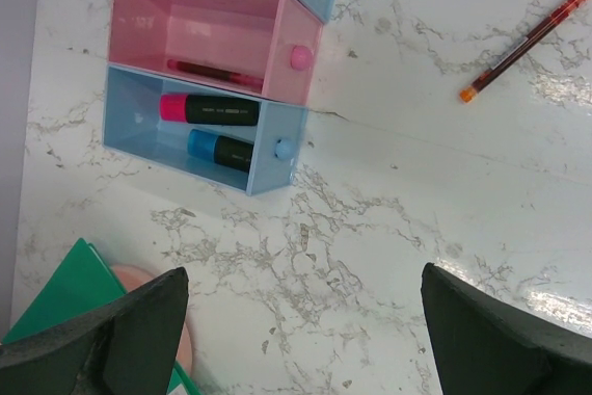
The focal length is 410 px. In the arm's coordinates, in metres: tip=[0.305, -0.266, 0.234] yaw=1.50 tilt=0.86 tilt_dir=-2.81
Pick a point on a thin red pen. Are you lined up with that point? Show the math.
Thin red pen: at (520, 51)
Spot straight below the gripper: (414, 219)
Offset right in the image ≈ 0.076 m
Offset up in the image ≈ 0.127 m
Image right, in the arm's axes = (cos(yaw), sin(yaw)) = (cos(1.50), sin(1.50)) = (0.071, 0.997)
Image up, in the arm's axes = (-sin(yaw), cos(yaw)) = (-0.997, 0.071)
Move = offset right × image right + offset up × image up = 0.076 × (0.071, 0.997) + 0.127 × (-0.997, 0.071) = (-0.121, 0.085) m
New position = tip + move = (0.305, -0.266) + (-0.121, 0.085) = (0.184, -0.181) m
Length of the move = √((-0.121)² + 0.085²) = 0.148 m
Lined up (within 0.02 m)? 0.148 ≥ 0.02, so no
